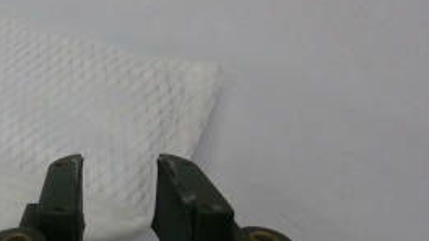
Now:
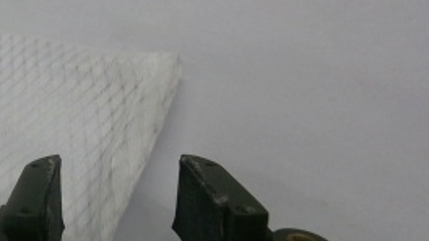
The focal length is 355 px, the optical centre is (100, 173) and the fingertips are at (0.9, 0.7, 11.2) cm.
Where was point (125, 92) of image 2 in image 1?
[173, 94]
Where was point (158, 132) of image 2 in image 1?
[203, 126]
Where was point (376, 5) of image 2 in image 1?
[390, 31]
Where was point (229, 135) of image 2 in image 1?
[262, 136]
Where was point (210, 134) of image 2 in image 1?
[244, 134]
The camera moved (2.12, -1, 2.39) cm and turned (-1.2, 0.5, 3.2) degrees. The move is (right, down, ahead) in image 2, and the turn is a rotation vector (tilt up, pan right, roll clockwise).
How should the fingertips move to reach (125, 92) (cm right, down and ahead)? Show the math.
In image 1: (173, 94)
Lens distortion: small
Without the rotation = (173, 94) rotated by (1.2, -0.5, -3.2) degrees = (165, 82)
Parallax in x = 165 - 125 = 40 px
Pixels from centre = 165 - 100 = 65 px
Depth = (focal length · move right - pixels from centre · move ahead) / parallax = (355 · 2.12 - 65 · 2.39) / 40 = (752.6 - 155.35) / 40 = 597.25 / 40 = 14.9 cm
Right of the camera = (x - centre x) · depth / focal length = (125 - 100) · 14.9 / 355 = 1.0 cm
Down from the camera = (y - centre y) · depth / focal length = (92 - 173) · 14.9 / 355 = -3.4 cm
Offset = (right, down, depth) - fingertips = (1.0, -3.4, 14.9) - (0.9, 0.7, 11.2) = (0.1, -4.1, 3.7) cm
Between the fingers? no
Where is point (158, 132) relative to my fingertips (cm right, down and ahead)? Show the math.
In image 1: (203, 126)
Lens distortion: small
Without the rotation = (203, 126) rotated by (1.2, -0.5, -3.2) degrees = (197, 113)
Parallax in x = 197 - 158 = 39 px
Pixels from centre = 197 - 100 = 97 px
Depth = (focal length · move right - pixels from centre · move ahead) / parallax = (355 · 2.12 - 97 · 2.39) / 39 = (752.6 - 231.83) / 39 = 520.77 / 39 = 13.4 cm
Right of the camera = (x - centre x) · depth / focal length = (158 - 100) · 13.4 / 355 = 2.2 cm
Down from the camera = (y - centre y) · depth / focal length = (132 - 173) · 13.4 / 355 = -1.5 cm
Offset = (right, down, depth) - fingertips = (2.2, -1.5, 13.4) - (0.9, 0.7, 11.2) = (1.3, -2.2, 2.2) cm
Between the fingers? no
